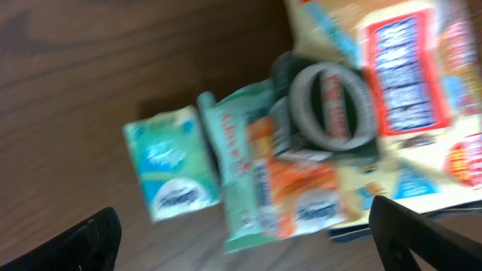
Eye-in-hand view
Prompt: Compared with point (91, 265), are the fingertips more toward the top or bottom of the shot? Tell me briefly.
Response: The fingertips are nearer the top of the shot than point (91, 265).

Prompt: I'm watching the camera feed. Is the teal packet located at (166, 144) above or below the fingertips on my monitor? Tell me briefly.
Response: The teal packet located at (166, 144) appears above the fingertips in the photo.

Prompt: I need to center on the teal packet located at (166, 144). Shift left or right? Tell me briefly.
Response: Hmm, left.

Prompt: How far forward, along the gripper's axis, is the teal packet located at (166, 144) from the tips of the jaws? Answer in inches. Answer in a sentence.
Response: That'd be 3.3 inches.

